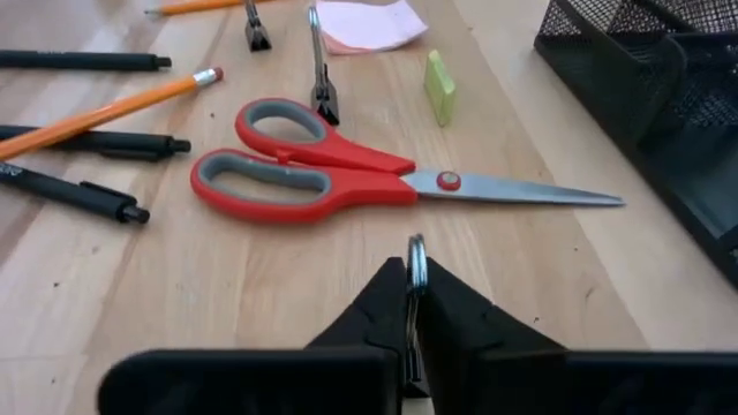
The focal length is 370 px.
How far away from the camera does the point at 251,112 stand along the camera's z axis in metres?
0.185

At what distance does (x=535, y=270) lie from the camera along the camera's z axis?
146 mm

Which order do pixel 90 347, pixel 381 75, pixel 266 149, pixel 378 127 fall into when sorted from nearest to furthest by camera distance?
pixel 90 347
pixel 266 149
pixel 378 127
pixel 381 75

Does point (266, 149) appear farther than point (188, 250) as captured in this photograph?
Yes

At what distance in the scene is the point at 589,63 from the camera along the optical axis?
21.7 centimetres

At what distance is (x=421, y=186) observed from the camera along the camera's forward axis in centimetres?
16.8

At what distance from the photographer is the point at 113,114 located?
0.190 meters

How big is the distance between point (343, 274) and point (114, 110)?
0.152 metres

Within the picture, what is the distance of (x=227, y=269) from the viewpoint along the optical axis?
0.144 m

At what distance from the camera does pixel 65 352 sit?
0.400ft

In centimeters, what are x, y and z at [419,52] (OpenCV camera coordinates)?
(3.5, -11.1, 26.3)

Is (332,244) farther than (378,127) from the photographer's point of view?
No

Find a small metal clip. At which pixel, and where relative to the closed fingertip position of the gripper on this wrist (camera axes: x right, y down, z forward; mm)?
(418, 268), offset (2, -4, -14)

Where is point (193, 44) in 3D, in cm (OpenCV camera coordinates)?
(-12.7, -11.9, 26.6)

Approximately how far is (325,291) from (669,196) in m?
0.159

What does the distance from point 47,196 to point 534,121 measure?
0.245 meters

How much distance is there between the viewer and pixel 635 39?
0.246 m

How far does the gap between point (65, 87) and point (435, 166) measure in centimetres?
23.1
